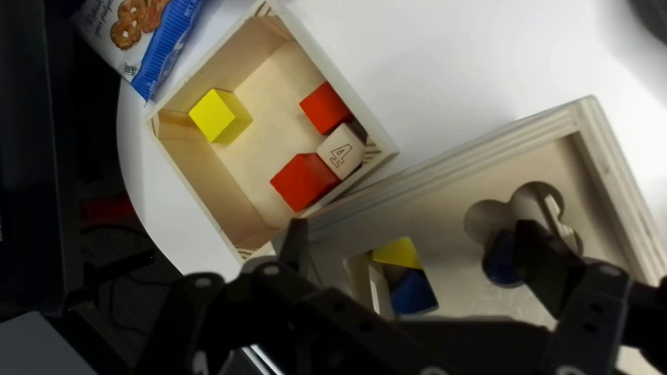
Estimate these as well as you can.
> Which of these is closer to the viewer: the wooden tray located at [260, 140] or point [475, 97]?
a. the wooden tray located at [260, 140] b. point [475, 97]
b
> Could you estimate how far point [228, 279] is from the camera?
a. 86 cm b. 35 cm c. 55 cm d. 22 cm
b
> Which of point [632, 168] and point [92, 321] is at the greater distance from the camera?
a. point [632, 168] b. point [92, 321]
b
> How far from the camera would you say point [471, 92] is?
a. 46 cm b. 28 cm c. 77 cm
b
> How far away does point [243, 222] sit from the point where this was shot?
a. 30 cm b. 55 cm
a
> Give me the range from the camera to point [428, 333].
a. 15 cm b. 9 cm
b
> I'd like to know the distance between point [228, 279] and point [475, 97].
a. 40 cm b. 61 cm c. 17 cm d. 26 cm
d
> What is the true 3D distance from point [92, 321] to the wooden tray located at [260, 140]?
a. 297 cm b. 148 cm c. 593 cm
b
